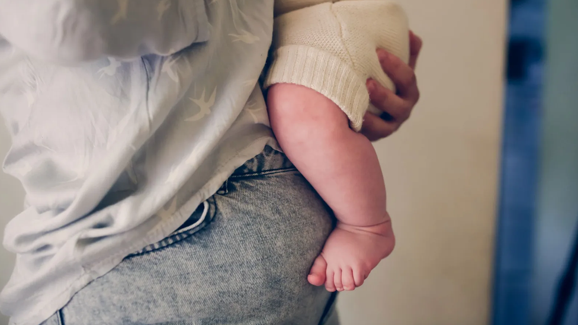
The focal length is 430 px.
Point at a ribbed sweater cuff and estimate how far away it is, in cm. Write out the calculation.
Location: (321, 78)
Edges: (273, 53), (368, 104)
Span in the image = √((368 − 273)² + (104 − 53)²) = 108 px
Real span ≈ 9.5 cm
Distance = focal length × real span ÷ span in the image = 430 × 9.5 ÷ 108 = 37.8 cm
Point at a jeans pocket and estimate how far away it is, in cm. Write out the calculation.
Location: (185, 228)
Edges: (125, 258), (216, 206)
Span in the image = √((216 − 125)² + (258 − 206)²) = 105 px
Real span ≈ 9.0 cm
Distance = focal length × real span ÷ span in the image = 430 × 9.0 ÷ 105 = 36.9 cm
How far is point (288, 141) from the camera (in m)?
0.393
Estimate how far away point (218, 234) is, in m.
0.370
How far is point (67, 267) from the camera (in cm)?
35.0
